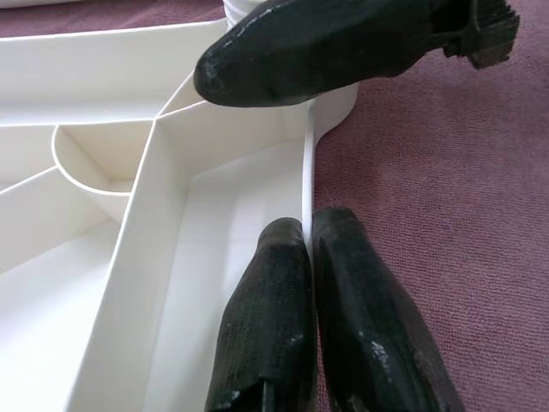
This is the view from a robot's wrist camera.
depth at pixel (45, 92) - 19.4 centimeters
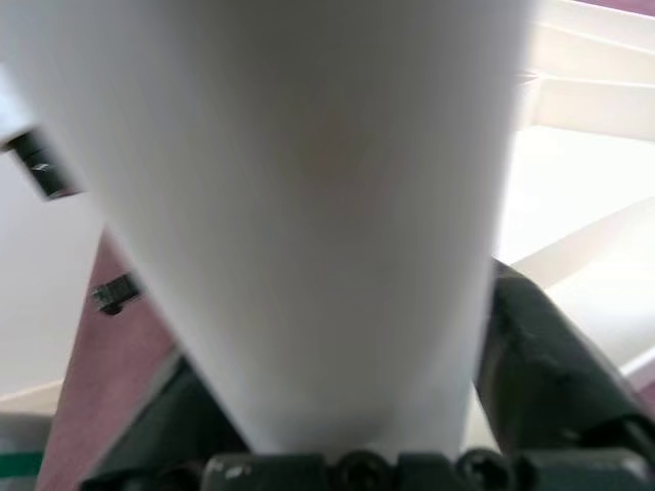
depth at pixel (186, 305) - 6.4 centimeters
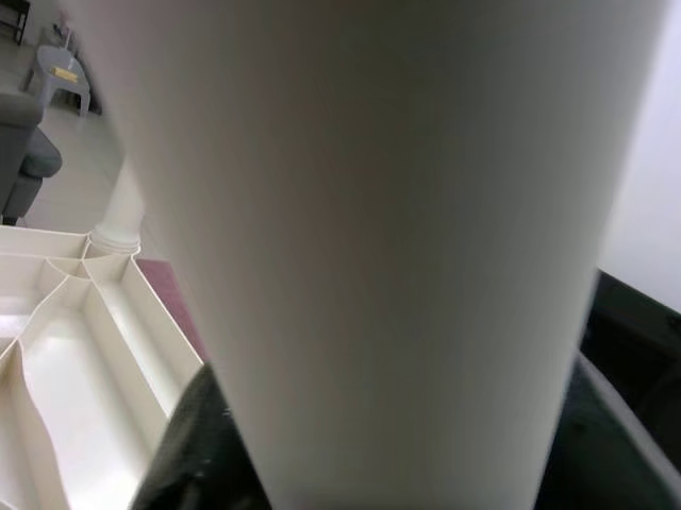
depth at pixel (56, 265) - 41.6 centimeters
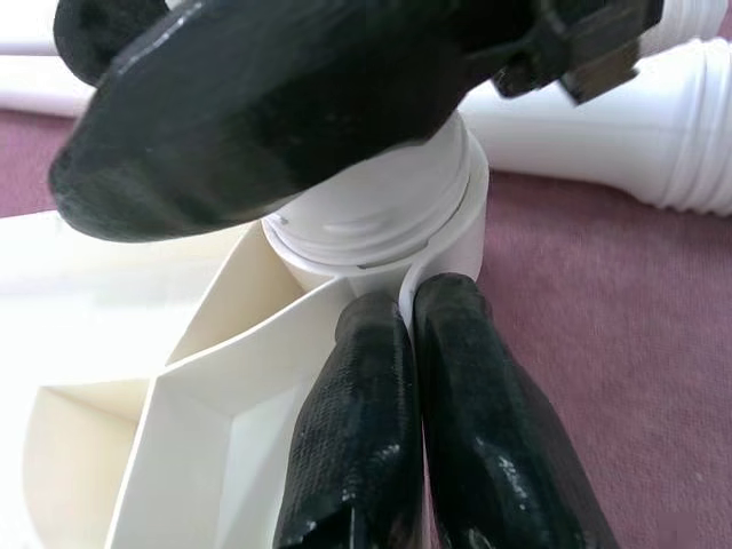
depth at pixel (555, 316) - 13.2 centimeters
